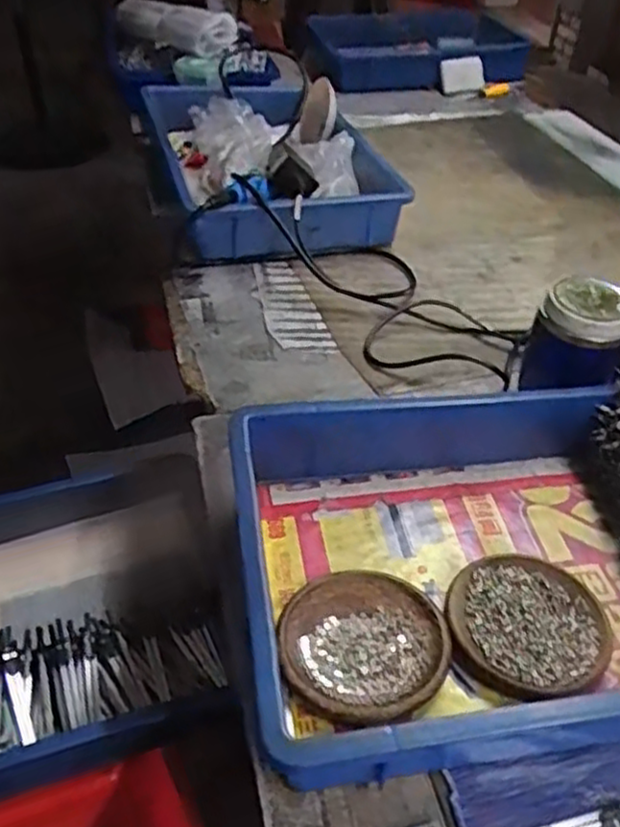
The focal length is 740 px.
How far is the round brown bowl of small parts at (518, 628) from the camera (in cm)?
53.6
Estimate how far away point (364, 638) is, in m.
0.501
